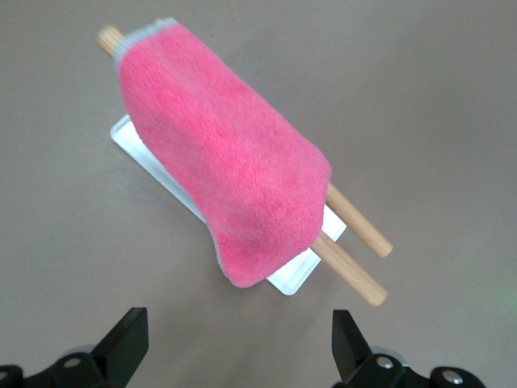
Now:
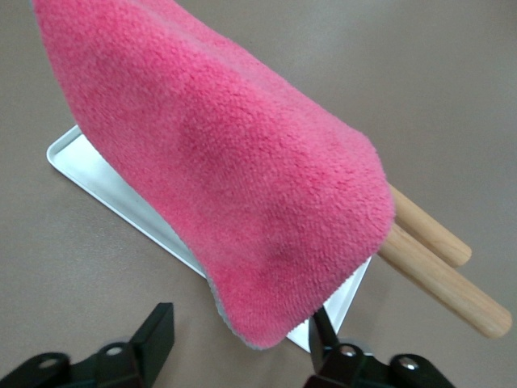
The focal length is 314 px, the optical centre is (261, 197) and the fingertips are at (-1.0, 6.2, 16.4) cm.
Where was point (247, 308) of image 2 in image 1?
[234, 263]
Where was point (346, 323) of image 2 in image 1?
[312, 277]
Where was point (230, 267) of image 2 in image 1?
[227, 236]
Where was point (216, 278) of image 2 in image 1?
[218, 241]
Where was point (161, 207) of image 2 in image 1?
[188, 189]
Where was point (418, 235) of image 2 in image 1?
[357, 234]
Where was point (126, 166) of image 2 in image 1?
[166, 163]
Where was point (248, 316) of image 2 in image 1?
[234, 268]
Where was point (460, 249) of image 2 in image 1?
[383, 247]
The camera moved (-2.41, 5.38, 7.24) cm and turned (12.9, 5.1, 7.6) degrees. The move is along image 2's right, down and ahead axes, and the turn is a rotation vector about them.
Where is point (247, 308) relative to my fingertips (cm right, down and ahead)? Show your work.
In image 1: (234, 263)
Lens distortion: small
With the camera's turn undone = (234, 263) rotated by (-12.9, -5.1, -7.6) degrees = (217, 348)
Shift in y = 348 - 308 = 40 px
Pixels from centre = 348 - 197 = 151 px
Depth = (focal length * move down - pixels from centre * move ahead) / shift = (314 * 5.38 - 151 * 7.24) / 40 = (1689.32 - 1093.24) / 40 = 596.08 / 40 = 14.9 cm
Right of the camera = (x - centre x) * depth / focal length = (247 - 261) * 14.9 / 314 = -0.7 cm
Down from the camera = (y - centre y) * depth / focal length = (308 - 197) * 14.9 / 314 = 5.3 cm
Offset = (right, down, depth) - fingertips = (-0.7, 5.3, 14.9) - (-1.0, 6.2, 16.4) = (0.3, -0.9, -1.5) cm
Is that point where the fingertips would close? maybe
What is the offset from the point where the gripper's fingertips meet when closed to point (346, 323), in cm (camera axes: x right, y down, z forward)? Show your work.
In image 1: (312, 277)
Lens distortion: small
With the camera's turn undone = (312, 277) rotated by (-12.9, -5.1, -7.6) degrees = (302, 350)
Shift in x = 302 - 346 = -44 px
Pixels from centre = 302 - 261 = 41 px
Depth = (focal length * move right - pixels from centre * move ahead) / shift = (314 * (-2.41) - 41 * 7.24) / (-44) = (-756.74 - 296.84) / (-44) = -1053.58 / (-44) = 23.9 cm
Right of the camera: about 6.6 cm
Down from the camera: about 9.7 cm
Offset = (right, down, depth) - fingertips = (6.6, 9.7, 23.9) - (-1.0, 6.2, 16.4) = (7.6, 3.5, 7.5) cm
Is that point where the fingertips would close? no
